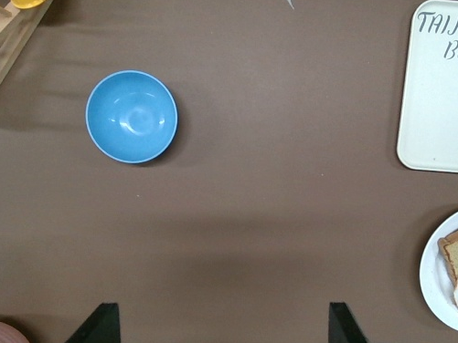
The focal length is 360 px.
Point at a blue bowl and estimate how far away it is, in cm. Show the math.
Pixel: (132, 113)
Edge pixels: (131, 70), (131, 162)
Apparent span = 162 - 70 = 92 px
Physical span ≈ 13.8 cm
Depth = focal length * physical span / apparent span = 360 * 13.8 / 92 = 54.0 cm
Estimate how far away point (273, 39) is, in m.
0.561
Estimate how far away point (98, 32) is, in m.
0.562
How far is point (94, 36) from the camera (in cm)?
56.2
